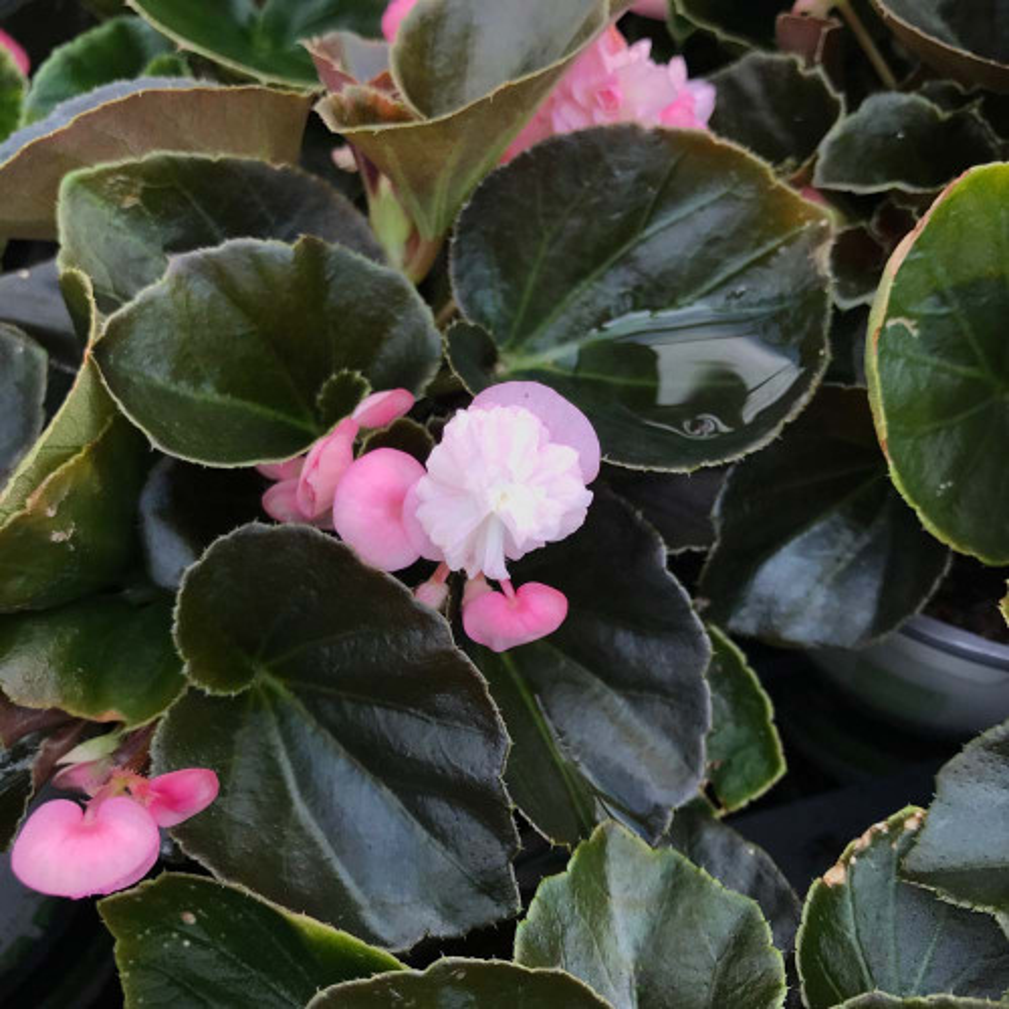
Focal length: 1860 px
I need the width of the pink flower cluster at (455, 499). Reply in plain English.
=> 2 inches or so.
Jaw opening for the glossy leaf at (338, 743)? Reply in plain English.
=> Somewhere near 2 inches.
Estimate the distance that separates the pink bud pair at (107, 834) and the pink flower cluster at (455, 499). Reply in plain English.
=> Close to 3 inches.
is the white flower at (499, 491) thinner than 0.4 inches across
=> no
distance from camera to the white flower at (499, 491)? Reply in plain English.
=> It's about 10 inches away.
